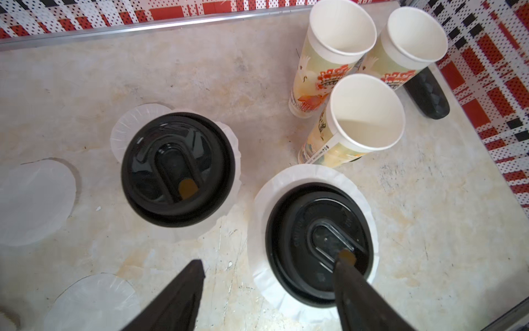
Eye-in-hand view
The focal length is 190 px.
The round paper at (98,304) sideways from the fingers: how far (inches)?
Left by 9.3 inches
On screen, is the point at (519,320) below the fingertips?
Yes
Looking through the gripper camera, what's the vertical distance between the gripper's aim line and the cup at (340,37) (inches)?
Up by 4.7 inches
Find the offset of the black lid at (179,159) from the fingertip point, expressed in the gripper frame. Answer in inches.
Left by 2.7 inches, up by 1.0 inches, forward by 2.7 inches
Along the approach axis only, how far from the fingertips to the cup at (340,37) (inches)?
10.0 inches
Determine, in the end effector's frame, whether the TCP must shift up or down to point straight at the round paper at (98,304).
Down
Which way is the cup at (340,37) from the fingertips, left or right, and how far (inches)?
Right by 4.2 inches
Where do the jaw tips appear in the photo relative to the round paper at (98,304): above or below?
Above
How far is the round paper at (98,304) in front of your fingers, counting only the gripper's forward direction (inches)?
3.4 inches
